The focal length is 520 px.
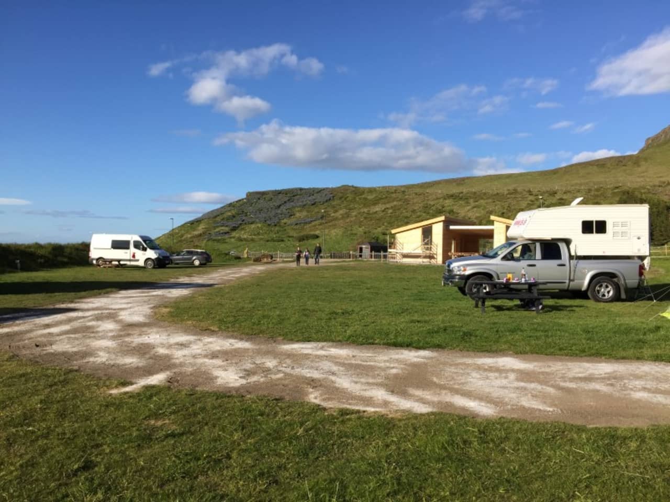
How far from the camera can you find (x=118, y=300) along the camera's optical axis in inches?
578

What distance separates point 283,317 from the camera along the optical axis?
429 inches

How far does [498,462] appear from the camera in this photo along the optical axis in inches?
149

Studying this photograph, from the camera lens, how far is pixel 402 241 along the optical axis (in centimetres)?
4544

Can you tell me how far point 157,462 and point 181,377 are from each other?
2614mm

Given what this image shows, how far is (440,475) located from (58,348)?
6.77 meters

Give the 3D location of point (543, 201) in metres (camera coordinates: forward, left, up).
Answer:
(67.25, -27.06, 6.42)

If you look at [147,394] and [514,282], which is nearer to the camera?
[147,394]

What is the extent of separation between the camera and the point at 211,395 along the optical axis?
5.57m

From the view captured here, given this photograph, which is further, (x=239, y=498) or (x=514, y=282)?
(x=514, y=282)

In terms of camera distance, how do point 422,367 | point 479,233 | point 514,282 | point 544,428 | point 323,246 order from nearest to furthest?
point 544,428
point 422,367
point 514,282
point 479,233
point 323,246

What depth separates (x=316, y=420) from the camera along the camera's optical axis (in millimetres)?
4734

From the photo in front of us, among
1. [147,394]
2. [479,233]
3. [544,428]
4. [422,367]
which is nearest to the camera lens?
[544,428]

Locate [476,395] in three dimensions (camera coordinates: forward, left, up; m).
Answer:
(5.58, -1.52, -1.56)

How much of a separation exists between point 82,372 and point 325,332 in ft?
13.2

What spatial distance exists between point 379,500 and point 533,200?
72.2m

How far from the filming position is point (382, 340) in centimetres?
852

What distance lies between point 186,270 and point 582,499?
1281 inches

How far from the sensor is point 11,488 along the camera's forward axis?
3.43 metres

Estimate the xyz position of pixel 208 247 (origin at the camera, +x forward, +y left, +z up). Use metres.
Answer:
(64.25, 15.67, 0.49)

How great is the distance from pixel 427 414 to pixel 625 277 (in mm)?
12017

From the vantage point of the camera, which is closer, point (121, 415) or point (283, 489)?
point (283, 489)

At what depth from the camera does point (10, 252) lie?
104 feet
